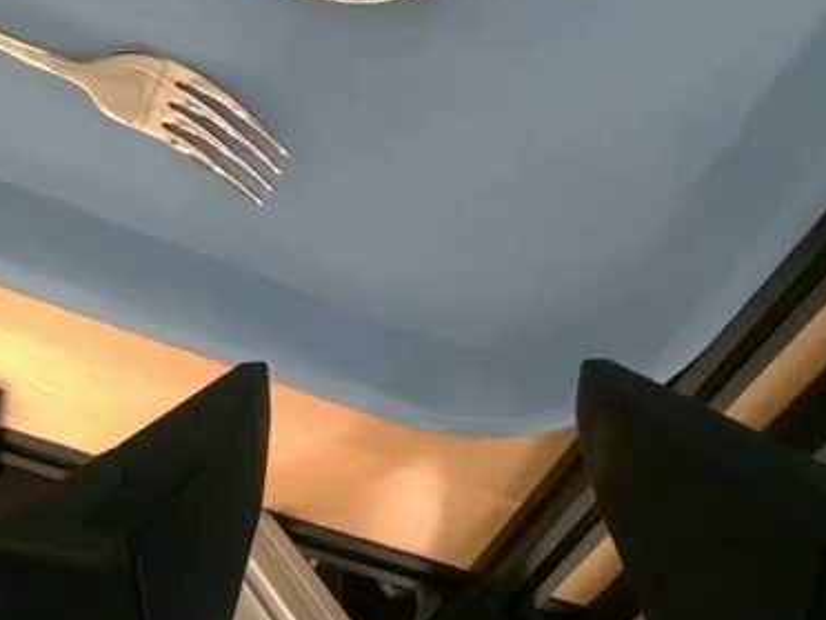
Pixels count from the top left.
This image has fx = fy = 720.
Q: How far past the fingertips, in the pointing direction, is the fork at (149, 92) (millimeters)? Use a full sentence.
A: The along-axis distance from the fingertips to the fork at (149, 92) works out to 87mm.
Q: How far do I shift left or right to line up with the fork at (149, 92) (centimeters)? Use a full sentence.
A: Seen from the wrist camera, the fork at (149, 92) is offset from the fingertips by 6.1cm left.
